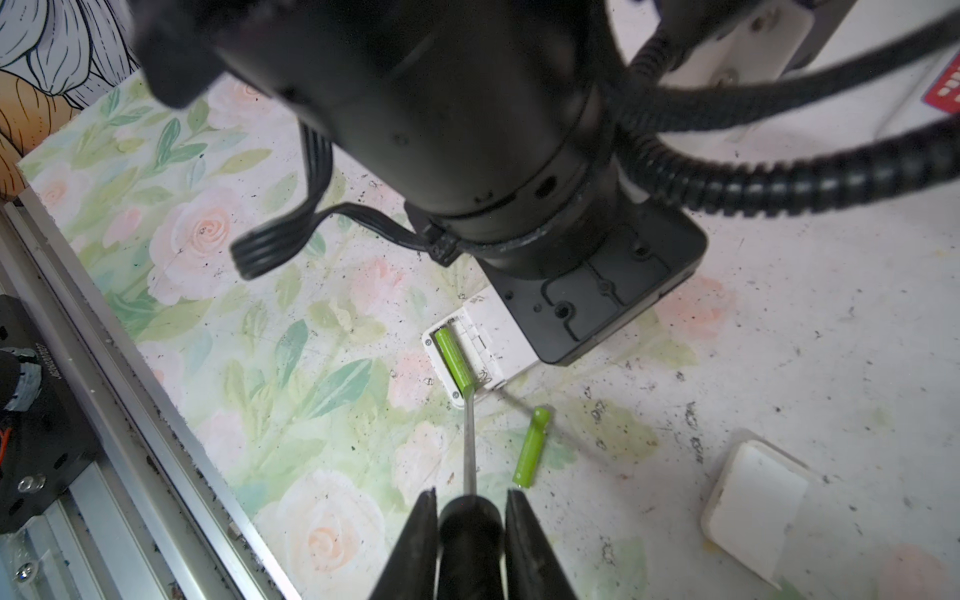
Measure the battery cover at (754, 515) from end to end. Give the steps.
Real size ≈ 5.7 cm
Edges: (736, 559), (782, 452)
Apparent size = √((782 − 736)² + (559 − 452)²) = 116 px
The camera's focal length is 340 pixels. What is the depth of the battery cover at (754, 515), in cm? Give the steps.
Distance from the camera = focal length × real size ÷ apparent size = 340 × 5.7 ÷ 116 = 16.7 cm
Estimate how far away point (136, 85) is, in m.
0.41
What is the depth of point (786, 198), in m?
0.06
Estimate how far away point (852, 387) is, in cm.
19.1
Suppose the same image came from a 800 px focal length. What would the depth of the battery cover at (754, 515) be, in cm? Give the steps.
Distance from the camera = focal length × real size ÷ apparent size = 800 × 5.7 ÷ 116 = 39.3 cm
